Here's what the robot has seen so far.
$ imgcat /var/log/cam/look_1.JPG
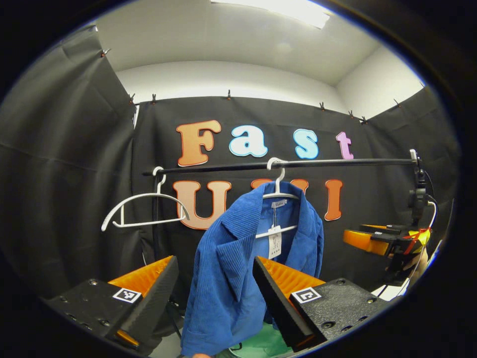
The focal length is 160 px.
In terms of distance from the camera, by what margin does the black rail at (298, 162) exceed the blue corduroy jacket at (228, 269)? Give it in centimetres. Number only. 11.3
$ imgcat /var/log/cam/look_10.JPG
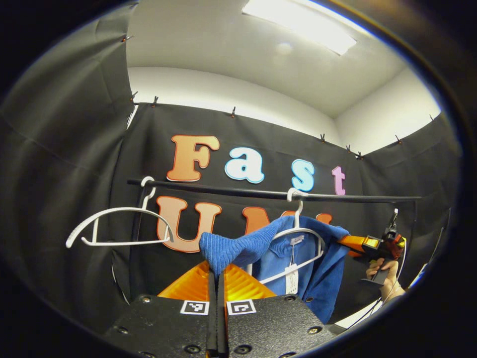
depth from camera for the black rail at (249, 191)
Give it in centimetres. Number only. 31.8
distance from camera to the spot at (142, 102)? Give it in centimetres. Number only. 90.0
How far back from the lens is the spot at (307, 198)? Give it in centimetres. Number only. 30.8
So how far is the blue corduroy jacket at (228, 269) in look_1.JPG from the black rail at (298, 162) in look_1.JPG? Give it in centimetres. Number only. 29.4
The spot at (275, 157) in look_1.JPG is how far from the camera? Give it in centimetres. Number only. 90.6
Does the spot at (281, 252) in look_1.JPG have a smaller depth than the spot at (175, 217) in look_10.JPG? yes
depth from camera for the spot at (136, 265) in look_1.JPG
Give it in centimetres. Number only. 62.0
